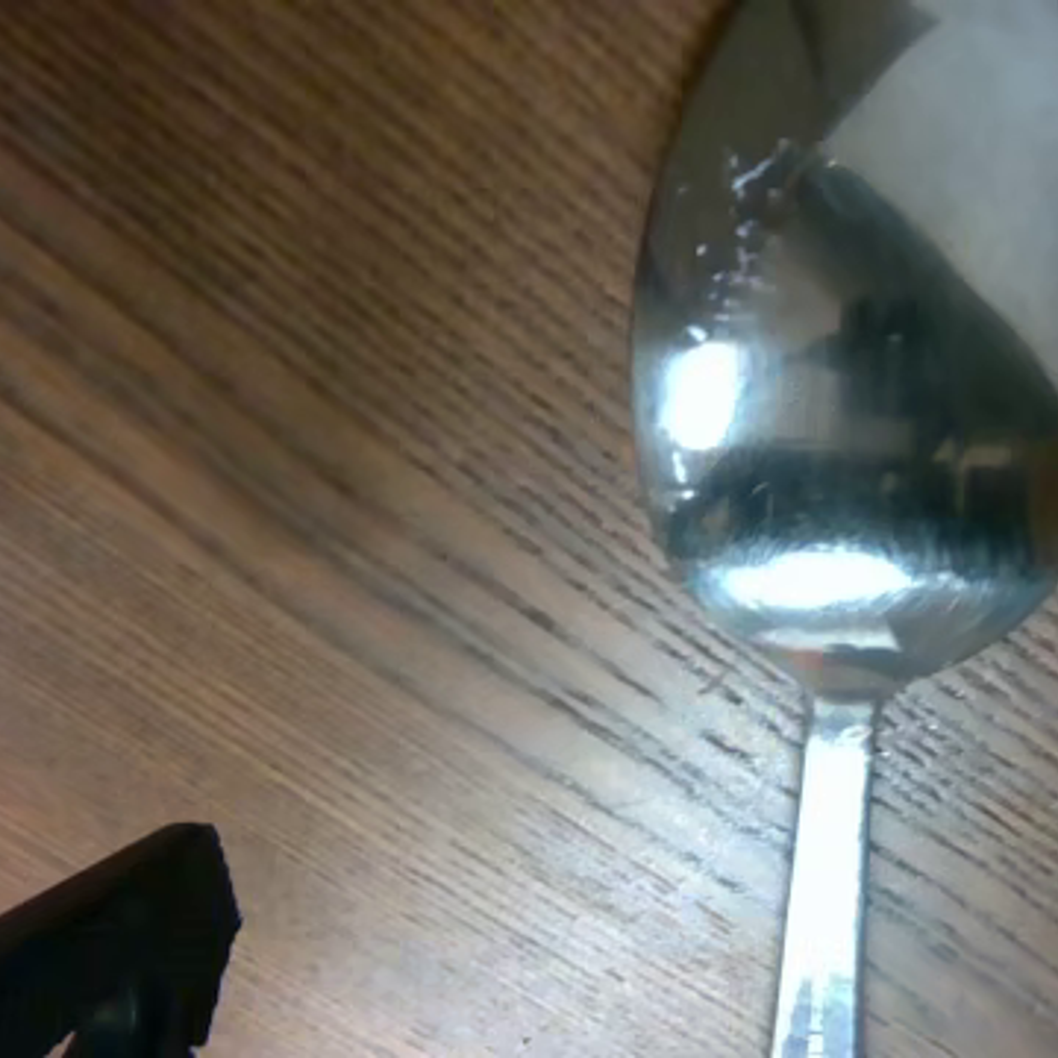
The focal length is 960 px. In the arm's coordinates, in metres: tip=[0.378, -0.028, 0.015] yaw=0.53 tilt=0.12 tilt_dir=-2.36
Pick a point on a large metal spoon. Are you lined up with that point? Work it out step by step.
Large metal spoon: pixel (889, 268)
Spot straight below the gripper: (696, 718)
Gap right in the image ≈ 0.016 m
Gap up in the image ≈ 0.058 m
Image right, in the arm's axes = (cos(yaw), sin(yaw)) = (cos(0.53), sin(0.53)) = (0.863, 0.506)
Image up, in the arm's axes = (-sin(yaw), cos(yaw)) = (-0.506, 0.863)
Move = gap right * image right + gap up * image up = 0.016 * (0.863, 0.506) + 0.058 * (-0.506, 0.863) = (-0.016, 0.058) m
Target = tip + move = (0.378, -0.028) + (-0.016, 0.058) = (0.362, 0.030) m
Length of the move = sqrt((-0.016)^2 + 0.058^2) = 0.060 m
Lined up (within 0.02 m)? 0.060 >= 0.02, so no
